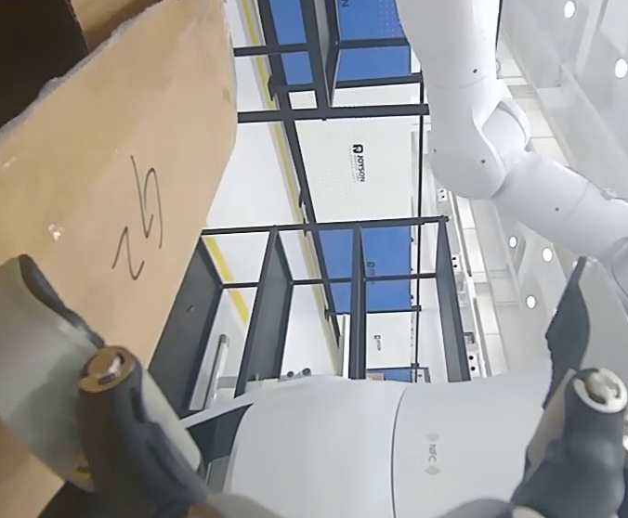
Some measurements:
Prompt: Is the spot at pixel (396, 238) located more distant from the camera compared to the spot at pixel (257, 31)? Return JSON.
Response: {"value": true}

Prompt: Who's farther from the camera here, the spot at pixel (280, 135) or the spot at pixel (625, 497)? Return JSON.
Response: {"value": "spot at pixel (280, 135)"}

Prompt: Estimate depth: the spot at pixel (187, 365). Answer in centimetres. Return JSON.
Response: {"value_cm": 179}

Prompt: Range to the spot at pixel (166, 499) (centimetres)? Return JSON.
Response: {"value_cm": 7}

